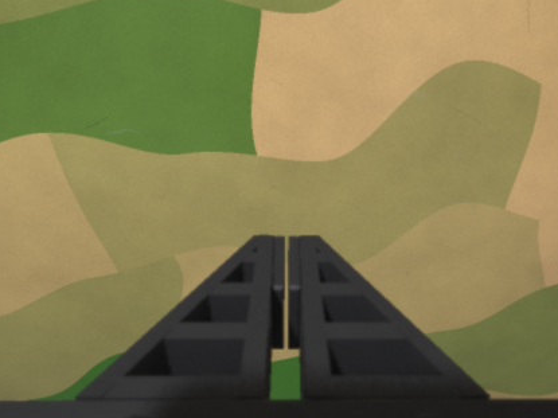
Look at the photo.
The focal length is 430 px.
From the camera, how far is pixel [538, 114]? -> ~15.1 cm
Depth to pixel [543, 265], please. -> ~18.3 cm
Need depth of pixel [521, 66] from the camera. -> ~14.3 cm
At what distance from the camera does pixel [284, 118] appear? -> ~15.1 cm
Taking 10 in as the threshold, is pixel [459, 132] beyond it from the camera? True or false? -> false
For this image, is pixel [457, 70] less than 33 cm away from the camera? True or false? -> true
